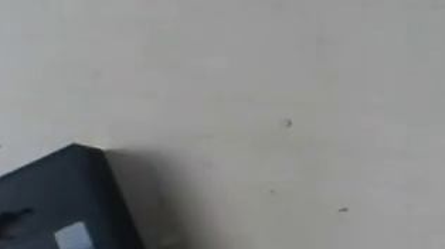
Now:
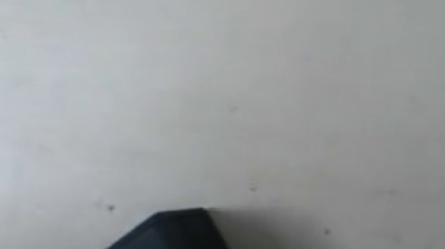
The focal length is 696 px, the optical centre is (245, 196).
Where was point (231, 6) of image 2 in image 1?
[99, 1]
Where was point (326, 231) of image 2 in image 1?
[164, 162]
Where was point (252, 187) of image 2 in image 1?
[112, 131]
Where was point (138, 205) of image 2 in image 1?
[21, 144]
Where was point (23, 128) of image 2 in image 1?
out of view
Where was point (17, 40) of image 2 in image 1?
out of view
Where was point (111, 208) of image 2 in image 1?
out of view
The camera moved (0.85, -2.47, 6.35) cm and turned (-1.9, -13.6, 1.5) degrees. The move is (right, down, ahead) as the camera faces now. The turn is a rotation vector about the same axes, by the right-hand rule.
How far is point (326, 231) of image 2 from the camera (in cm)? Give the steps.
Match in image 1: (164, 162)
Lens distortion: small
Without the rotation = (164, 162) rotated by (1.9, 13.6, -1.5) degrees = (329, 139)
Parallax in y = 139 - 231 = -92 px
Pixels from centre = 139 - 196 = -57 px
Depth = (focal length × move down - pixels from centre × move ahead) / parallax = (696 × (-2.47) - (-57) × 6.35) / (-92) = (-1719.12 - (-361.95)) / (-92) = -1357.17 / (-92) = 14.8 cm
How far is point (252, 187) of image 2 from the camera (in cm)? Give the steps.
Match in image 1: (112, 131)
Lens distortion: small
Without the rotation = (112, 131) rotated by (1.9, 13.6, -1.5) degrees = (277, 110)
Parallax in y = 110 - 187 = -77 px
Pixels from centre = 110 - 196 = -86 px
Depth = (focal length × move down - pixels from centre × move ahead) / parallax = (696 × (-2.47) - (-86) × 6.35) / (-77) = (-1719.12 - (-546.1)) / (-77) = -1173.02 / (-77) = 15.2 cm
